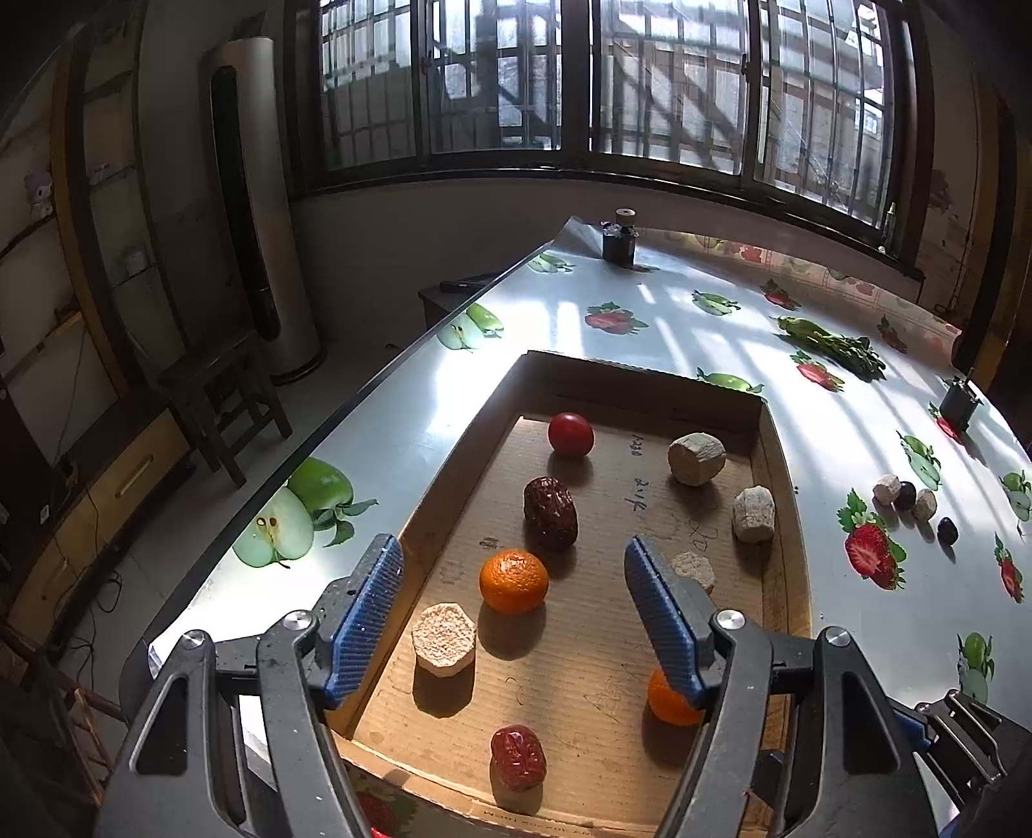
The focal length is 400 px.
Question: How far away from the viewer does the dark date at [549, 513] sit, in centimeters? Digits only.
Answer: 21.2

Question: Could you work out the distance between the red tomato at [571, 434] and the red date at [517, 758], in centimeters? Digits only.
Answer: 19.5

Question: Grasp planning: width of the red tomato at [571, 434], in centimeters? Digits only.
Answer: 3.1

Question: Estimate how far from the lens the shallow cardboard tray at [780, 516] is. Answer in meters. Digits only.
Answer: 0.203

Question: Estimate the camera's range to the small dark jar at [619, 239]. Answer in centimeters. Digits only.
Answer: 59.8

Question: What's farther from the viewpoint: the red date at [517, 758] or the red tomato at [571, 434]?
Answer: red tomato

